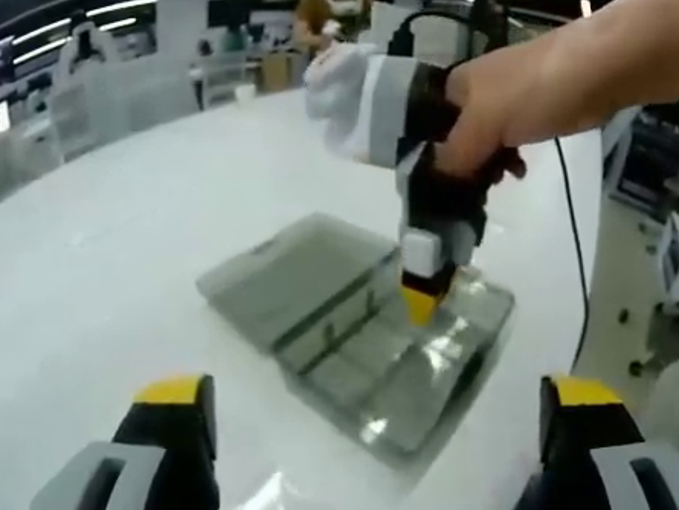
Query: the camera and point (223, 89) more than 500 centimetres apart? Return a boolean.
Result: false
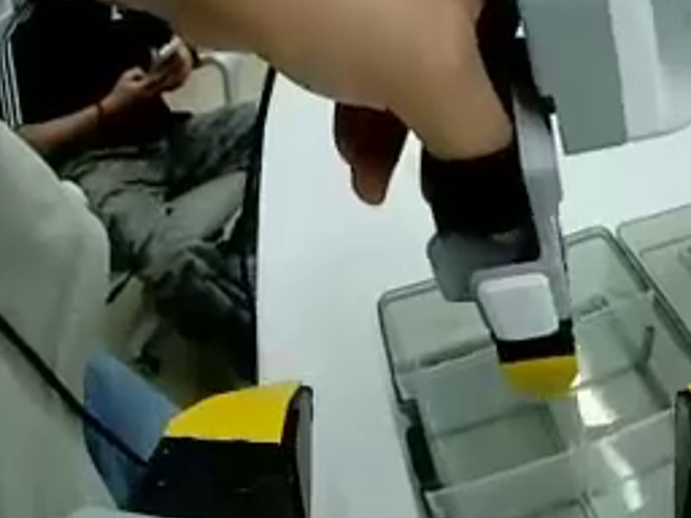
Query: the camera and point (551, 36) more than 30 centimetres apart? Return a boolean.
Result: false
